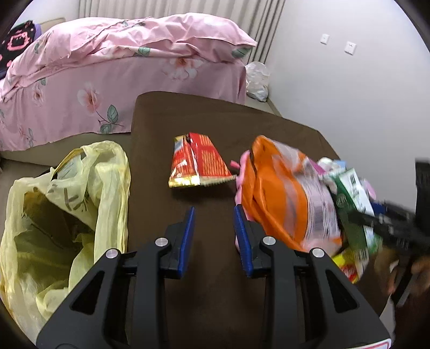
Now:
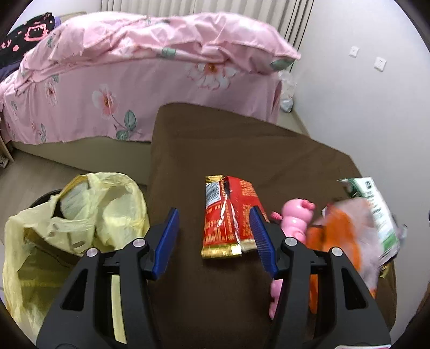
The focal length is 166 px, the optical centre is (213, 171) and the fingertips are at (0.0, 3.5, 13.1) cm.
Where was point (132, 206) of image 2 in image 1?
[117, 160]
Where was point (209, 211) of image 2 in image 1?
[175, 155]
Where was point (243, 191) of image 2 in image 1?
[202, 141]
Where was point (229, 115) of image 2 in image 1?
[198, 97]
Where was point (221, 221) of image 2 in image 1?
[184, 161]
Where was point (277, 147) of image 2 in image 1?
[240, 120]
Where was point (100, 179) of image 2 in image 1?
[92, 147]
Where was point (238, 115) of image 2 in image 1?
[207, 98]
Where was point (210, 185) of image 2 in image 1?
[177, 142]
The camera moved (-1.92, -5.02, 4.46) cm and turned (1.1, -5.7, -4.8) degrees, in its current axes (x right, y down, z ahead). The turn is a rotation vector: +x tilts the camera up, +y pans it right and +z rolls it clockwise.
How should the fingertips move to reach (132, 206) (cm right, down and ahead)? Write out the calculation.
In image 1: (117, 160)
Lens distortion: too large to triangulate
Depth by eye ≈ 13.6 cm
Right of the camera ≈ -7.3 cm
Down from the camera ≈ 3.2 cm
Offset = (right, down, depth) - fingertips = (-7.3, 3.2, 13.6) - (0.0, 3.5, 13.1) = (-7.3, -0.3, 0.5) cm
If I closed now, would that point be between the fingertips? no
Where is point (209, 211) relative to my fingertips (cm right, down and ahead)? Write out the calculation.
In image 1: (175, 155)
Lens distortion: small
Corrected for the turn = (175, 155) rotated by (-1.1, 5.7, 4.8) degrees = (193, 156)
Parallax in y = 156 - 211 = -55 px
Pixels from centre = 156 - 171 = -15 px
Depth = (focal length * move down - pixels from centre * move ahead) / parallax = (166 * (-5.02) - (-15) * 4.46) / (-55) = (-833.32 - (-66.9)) / (-55) = -766.42 / (-55) = 13.9 cm
Right of the camera ≈ -0.3 cm
Down from the camera ≈ 3.5 cm
Offset = (right, down, depth) - fingertips = (-0.3, 3.5, 13.9) - (0.0, 3.5, 13.1) = (-0.3, 0.0, 0.8) cm
If I closed now, would that point be between the fingertips? maybe
